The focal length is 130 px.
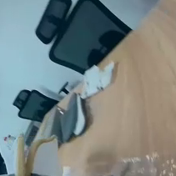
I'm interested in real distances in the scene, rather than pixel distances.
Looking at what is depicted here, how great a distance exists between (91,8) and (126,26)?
249mm

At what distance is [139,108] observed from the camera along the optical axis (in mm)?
303

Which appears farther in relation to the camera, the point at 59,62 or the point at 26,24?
the point at 26,24

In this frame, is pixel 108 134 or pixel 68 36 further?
pixel 68 36

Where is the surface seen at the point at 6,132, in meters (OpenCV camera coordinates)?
(-1.757, 0.976, 2.291)

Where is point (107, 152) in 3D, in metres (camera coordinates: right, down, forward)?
(0.053, 0.144, 0.287)

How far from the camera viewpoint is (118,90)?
0.42m

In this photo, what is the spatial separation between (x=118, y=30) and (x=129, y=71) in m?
0.57

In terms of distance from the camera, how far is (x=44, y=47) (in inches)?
59.79

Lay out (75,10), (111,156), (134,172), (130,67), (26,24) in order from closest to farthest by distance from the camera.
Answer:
(134,172), (111,156), (130,67), (75,10), (26,24)

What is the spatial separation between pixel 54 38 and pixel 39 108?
3.566 feet

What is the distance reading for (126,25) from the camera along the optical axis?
87.3 centimetres

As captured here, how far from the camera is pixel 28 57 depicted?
1.62 meters

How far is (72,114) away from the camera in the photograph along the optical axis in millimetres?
505

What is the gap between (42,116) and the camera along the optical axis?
1.64 meters

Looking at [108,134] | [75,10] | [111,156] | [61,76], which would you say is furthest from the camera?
[61,76]

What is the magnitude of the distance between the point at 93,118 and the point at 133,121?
16.8 cm

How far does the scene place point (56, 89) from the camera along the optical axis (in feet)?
6.56

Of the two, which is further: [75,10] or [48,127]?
[75,10]

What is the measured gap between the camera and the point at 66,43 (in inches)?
37.39

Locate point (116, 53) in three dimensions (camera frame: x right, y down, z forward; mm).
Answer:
(122, -142, 582)

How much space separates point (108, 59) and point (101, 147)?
41.3 centimetres

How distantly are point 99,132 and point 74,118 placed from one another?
151mm
